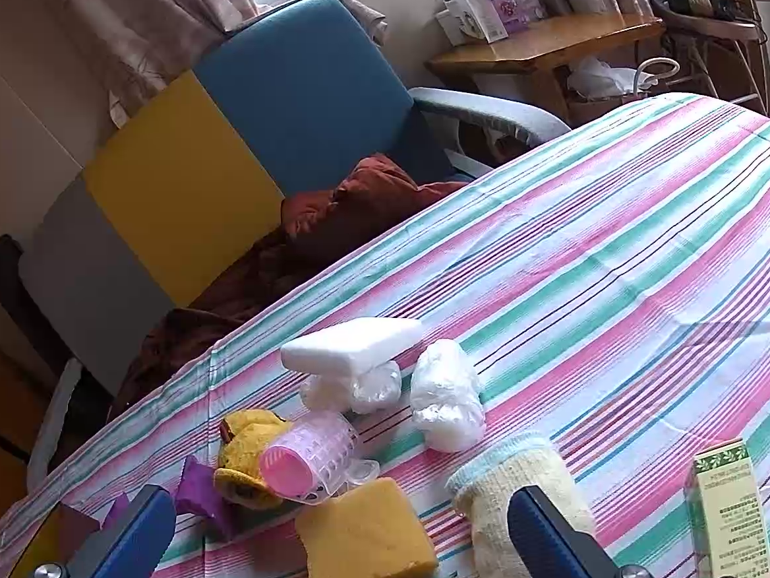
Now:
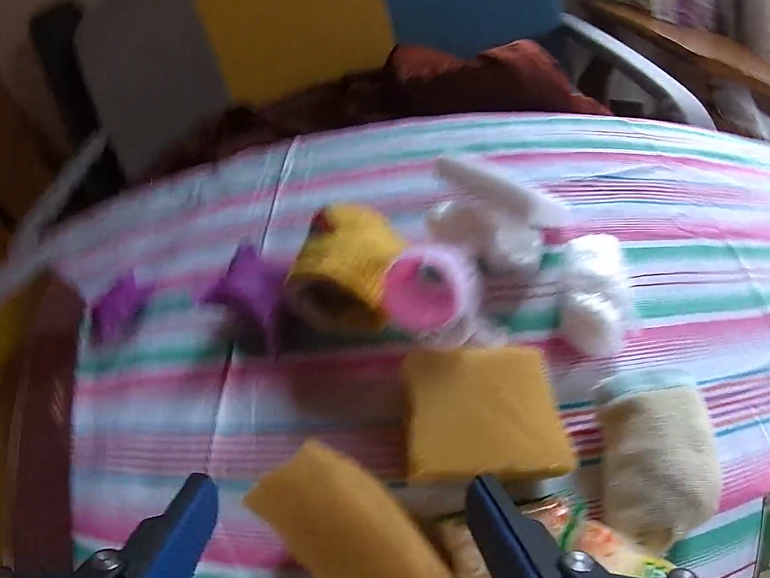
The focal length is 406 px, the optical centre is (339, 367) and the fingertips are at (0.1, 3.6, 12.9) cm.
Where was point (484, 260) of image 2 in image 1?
[351, 411]
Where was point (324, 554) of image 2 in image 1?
out of view
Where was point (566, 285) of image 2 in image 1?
[413, 405]
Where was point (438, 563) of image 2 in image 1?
out of view
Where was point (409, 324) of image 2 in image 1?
[288, 495]
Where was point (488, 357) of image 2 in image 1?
[349, 499]
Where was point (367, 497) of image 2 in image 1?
out of view
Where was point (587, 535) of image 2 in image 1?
out of view
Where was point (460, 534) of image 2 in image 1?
out of view
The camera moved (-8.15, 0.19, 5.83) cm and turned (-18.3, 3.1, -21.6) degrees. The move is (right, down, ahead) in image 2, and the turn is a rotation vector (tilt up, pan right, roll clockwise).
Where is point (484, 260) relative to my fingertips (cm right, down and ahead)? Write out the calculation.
Same point in image 1: (351, 411)
Lens distortion: too large to triangulate
Depth ≈ 20.9 cm
Right of the camera ≈ 8.0 cm
Down from the camera ≈ -5.9 cm
From the fingertips = (right, down, depth) − fingertips = (8.0, -5.9, 20.9) − (0.1, 3.6, 12.9) = (7.9, -9.5, 8.0) cm
Between the fingers? no
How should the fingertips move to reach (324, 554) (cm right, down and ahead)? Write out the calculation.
Same point in image 1: out of view, so can't triangulate
Depth ≈ 11.6 cm
Right of the camera ≈ -0.5 cm
Down from the camera ≈ 5.8 cm
From the fingertips = (right, down, depth) − fingertips = (-0.5, 5.8, 11.6) − (0.1, 3.6, 12.9) = (-0.6, 2.2, -1.3) cm
Between the fingers? maybe
